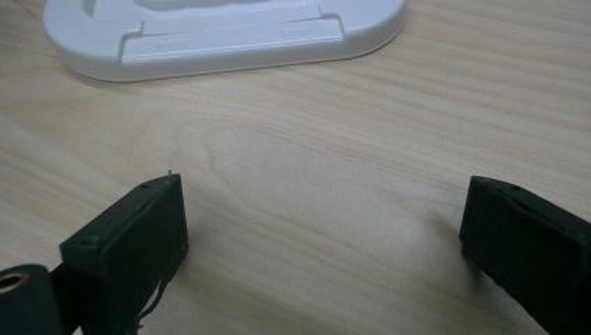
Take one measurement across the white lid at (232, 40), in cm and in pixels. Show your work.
Real size ≈ 14.4 cm
Edges: (52, 40), (389, 40)
Apparent size = 389 − 52 = 337 px
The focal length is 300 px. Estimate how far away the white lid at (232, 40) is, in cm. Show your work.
Depth = focal length × real size / apparent size = 300 × 14.4 / 337 = 12.8 cm
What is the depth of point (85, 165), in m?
0.11
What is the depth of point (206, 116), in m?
0.12
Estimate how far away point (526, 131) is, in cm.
11.7
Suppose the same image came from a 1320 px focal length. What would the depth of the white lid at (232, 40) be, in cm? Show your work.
Depth = focal length × real size / apparent size = 1320 × 14.4 / 337 = 56.4 cm
